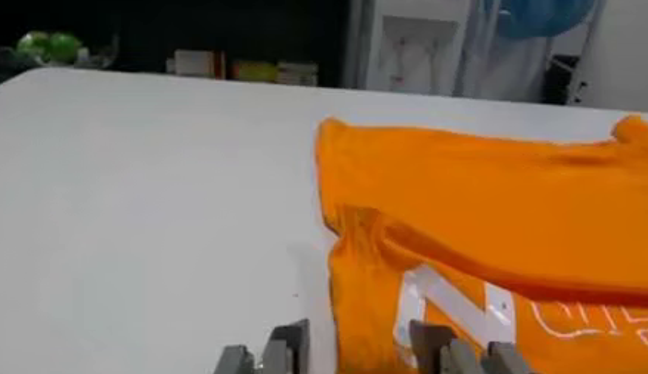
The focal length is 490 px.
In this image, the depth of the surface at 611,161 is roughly 0.47 m.
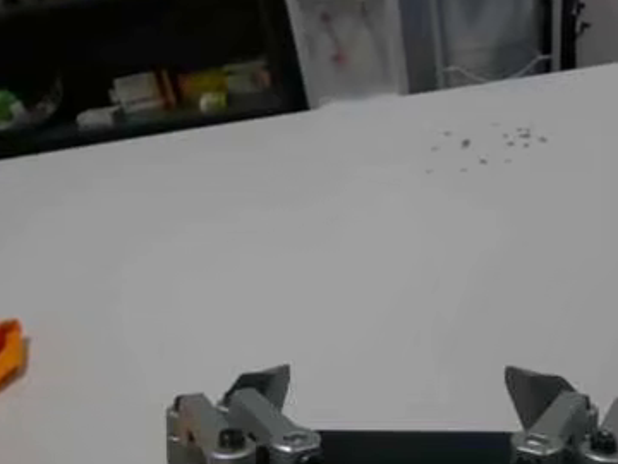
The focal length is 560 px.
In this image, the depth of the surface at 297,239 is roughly 0.44 m.
